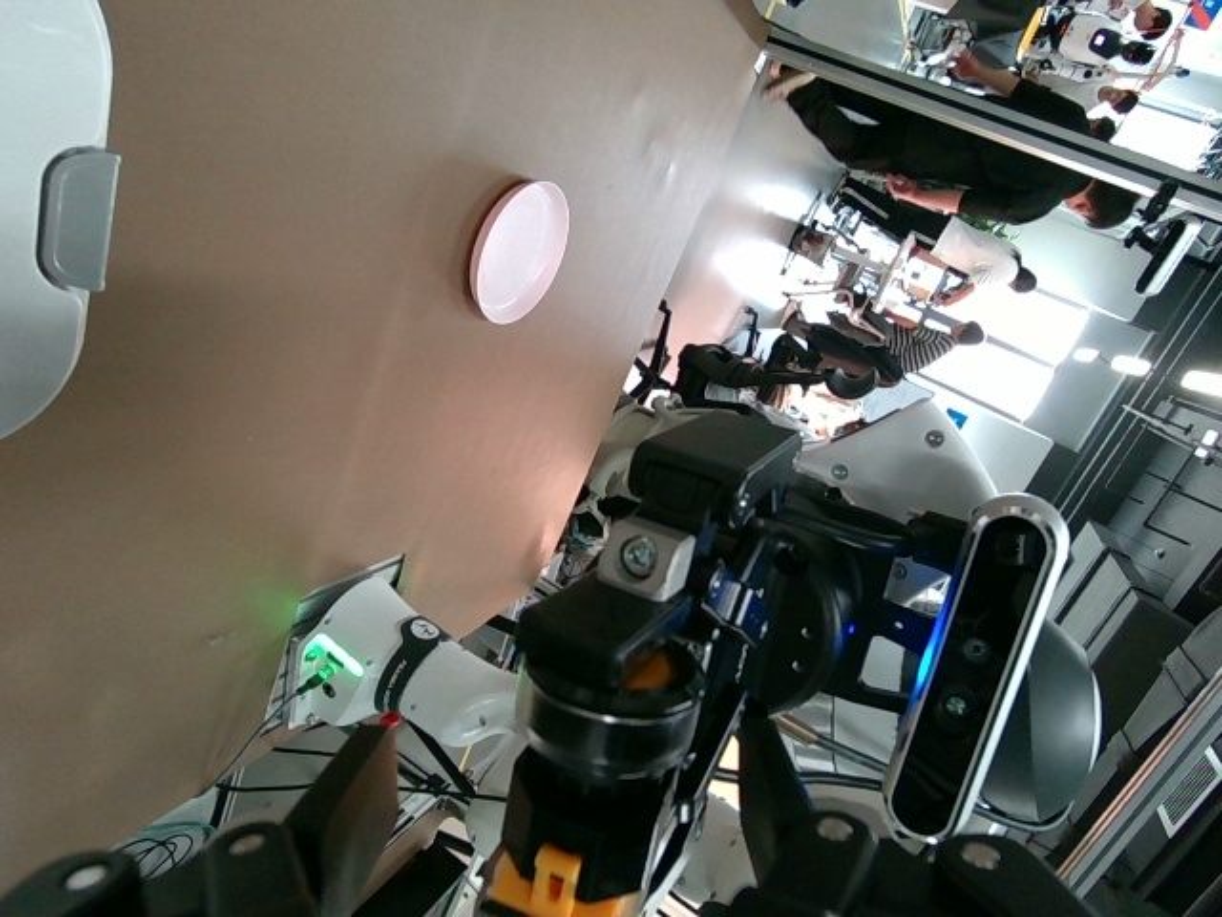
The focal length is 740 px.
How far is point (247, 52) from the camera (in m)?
0.520
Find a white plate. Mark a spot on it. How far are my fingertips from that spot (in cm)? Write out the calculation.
Where the fingertips would meet: pixel (570, 746), depth ≈ 16.4 cm
White plate: pixel (524, 234), depth ≈ 93.5 cm
Ahead = object depth - fingertip depth = 93.5 - 16.4 = 77.1 cm
Right of the fingertips ≈ -10.7 cm
Down from the fingertips ≈ -35.6 cm
Distance = sqrt(ahead^2 + right^2 + down^2) = sqrt(77.1^2 + (-10.7)^2 + (-35.6)^2) = 85.6 cm
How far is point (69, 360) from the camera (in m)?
0.359
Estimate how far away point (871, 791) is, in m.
0.261
